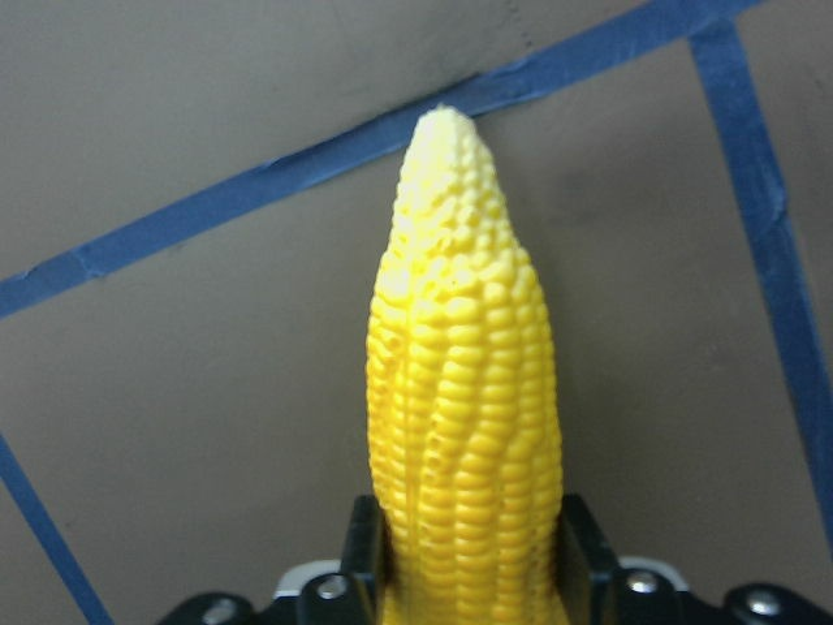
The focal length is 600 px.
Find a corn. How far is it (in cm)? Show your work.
Position in the image: (464, 436)
Endpoints: (367, 370), (553, 364)
Span in the image = √((553 - 367)² + (370 - 364)²) = 186 px
True span ≈ 4.0 cm
Depth = focal length · true span / span in the image = 600 · 4.0 / 186 = 12.9 cm
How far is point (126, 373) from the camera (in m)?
0.182
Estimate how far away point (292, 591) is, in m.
0.111
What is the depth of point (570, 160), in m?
0.147
